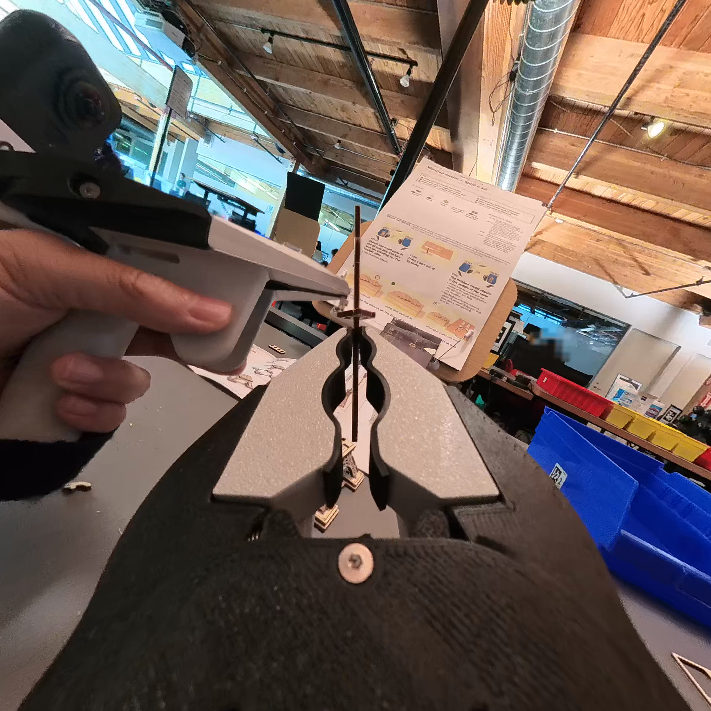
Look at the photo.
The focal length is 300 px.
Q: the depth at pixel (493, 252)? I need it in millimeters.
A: About 569 millimeters.
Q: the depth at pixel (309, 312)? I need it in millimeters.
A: About 2889 millimeters.
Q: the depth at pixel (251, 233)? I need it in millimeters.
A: About 125 millimeters.
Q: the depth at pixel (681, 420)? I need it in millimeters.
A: About 1846 millimeters.
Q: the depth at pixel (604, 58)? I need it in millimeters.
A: About 2450 millimeters.
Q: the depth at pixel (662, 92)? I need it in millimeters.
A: About 2352 millimeters.
